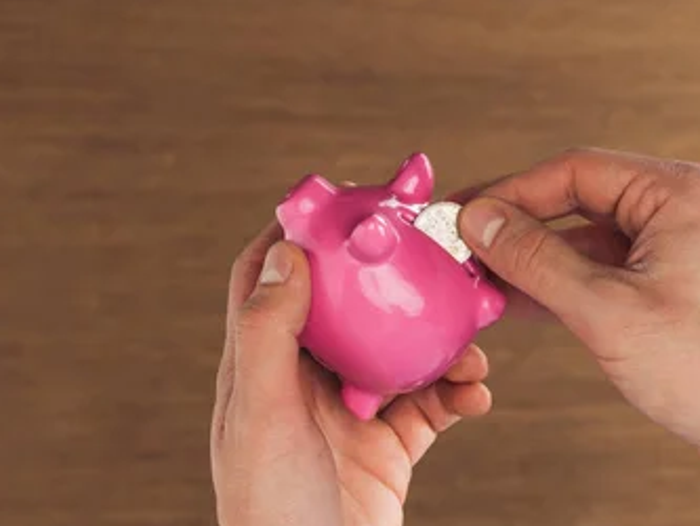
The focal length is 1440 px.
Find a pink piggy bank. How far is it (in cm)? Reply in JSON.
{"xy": [385, 285], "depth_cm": 52.2}
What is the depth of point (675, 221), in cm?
53.6
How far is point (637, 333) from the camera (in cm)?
53.5
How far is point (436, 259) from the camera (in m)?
0.534
